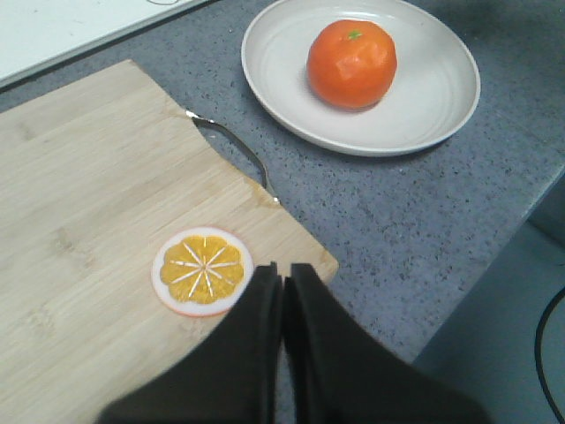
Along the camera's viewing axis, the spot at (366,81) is 12.9 in out.
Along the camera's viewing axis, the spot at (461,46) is 15.2 in out.
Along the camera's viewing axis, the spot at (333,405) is 2.4 in out.
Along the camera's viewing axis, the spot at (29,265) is 9.9 in out.
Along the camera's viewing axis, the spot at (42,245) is 10.2 in out.
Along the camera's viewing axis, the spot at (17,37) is 14.6 in out.
